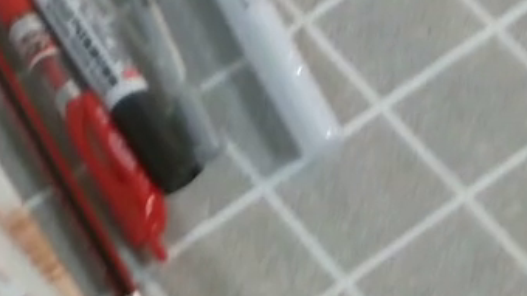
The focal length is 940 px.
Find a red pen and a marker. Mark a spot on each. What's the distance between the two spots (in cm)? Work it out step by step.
Red pen: pixel (135, 202), depth ≈ 28.5 cm
Marker: pixel (160, 143), depth ≈ 28.7 cm
Offset across the image ≈ 2.0 cm
Depth offset = 28.7 - 28.5 = 0.2 cm
Straight-line distance = √(offset across the image² + depth offset²) = √(2.0² + 0.2²) = 2.0 cm
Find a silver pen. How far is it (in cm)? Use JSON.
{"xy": [166, 58], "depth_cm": 29.9}
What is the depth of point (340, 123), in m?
0.30
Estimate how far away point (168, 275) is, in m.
0.28
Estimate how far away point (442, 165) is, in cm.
29.1
